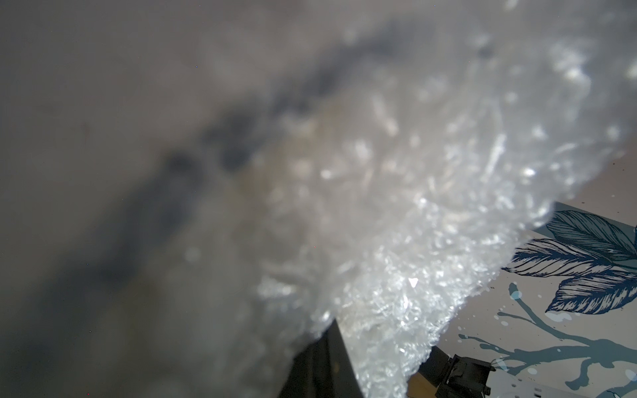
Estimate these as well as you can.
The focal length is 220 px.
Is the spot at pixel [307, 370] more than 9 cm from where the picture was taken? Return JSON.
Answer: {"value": false}
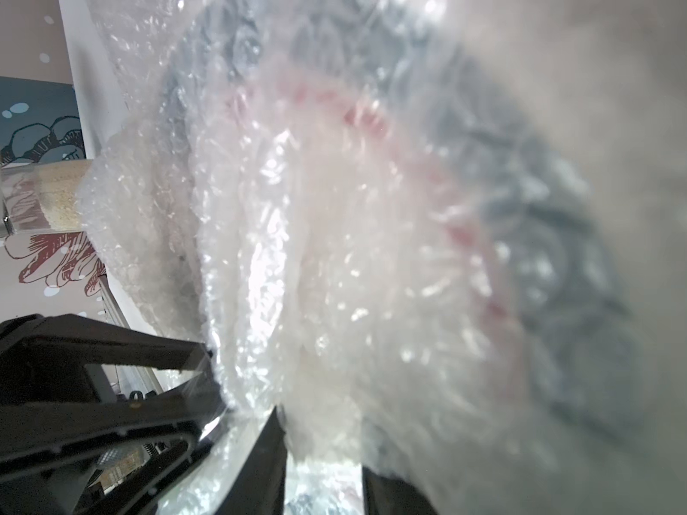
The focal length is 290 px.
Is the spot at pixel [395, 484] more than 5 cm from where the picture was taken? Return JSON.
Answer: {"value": true}
